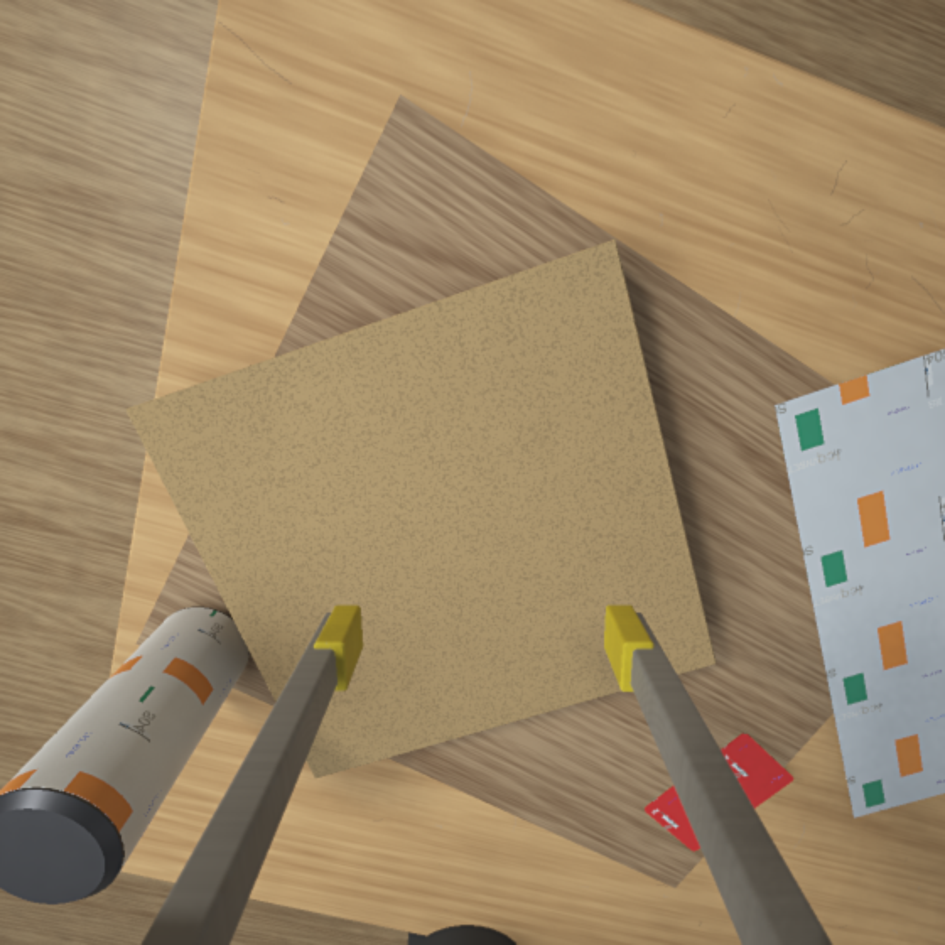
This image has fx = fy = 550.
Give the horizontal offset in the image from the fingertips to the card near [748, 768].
Right 174 mm
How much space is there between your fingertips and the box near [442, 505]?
About 127 mm
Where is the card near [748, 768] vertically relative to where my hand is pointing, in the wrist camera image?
Down 199 mm
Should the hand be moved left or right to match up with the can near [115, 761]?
Left
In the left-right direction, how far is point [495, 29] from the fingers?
Right 5 mm
